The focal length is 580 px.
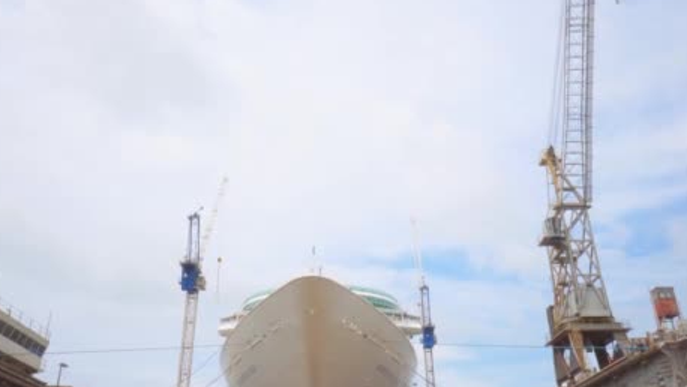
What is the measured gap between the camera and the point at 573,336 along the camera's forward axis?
142ft

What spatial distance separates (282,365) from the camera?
84.4ft

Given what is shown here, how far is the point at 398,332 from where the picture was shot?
95.2 ft

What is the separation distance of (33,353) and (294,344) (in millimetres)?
26435

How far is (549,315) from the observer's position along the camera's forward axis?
47.9 m

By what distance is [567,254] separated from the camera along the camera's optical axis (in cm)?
4742

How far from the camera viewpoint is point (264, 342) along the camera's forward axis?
86.4 ft

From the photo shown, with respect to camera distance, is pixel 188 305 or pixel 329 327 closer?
pixel 329 327

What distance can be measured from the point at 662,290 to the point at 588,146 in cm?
2880

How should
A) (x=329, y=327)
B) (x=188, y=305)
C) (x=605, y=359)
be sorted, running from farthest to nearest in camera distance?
1. (x=188, y=305)
2. (x=605, y=359)
3. (x=329, y=327)

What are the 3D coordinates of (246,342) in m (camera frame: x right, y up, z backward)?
(-4.62, -7.11, -27.66)

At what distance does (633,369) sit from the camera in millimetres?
20115

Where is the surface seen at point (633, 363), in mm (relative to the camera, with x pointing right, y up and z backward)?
(9836, -5779, -19871)

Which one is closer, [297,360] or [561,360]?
[297,360]

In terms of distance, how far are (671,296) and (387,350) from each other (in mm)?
12457

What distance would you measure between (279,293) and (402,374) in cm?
870

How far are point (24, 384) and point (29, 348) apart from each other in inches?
912

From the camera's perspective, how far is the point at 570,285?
46.4m

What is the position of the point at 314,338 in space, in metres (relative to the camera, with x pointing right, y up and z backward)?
(-1.25, -6.16, -24.73)

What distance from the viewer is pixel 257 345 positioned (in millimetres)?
26729

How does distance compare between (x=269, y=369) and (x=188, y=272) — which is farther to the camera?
(x=188, y=272)

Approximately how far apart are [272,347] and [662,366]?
1531 cm

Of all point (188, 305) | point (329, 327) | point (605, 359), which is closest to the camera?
point (329, 327)
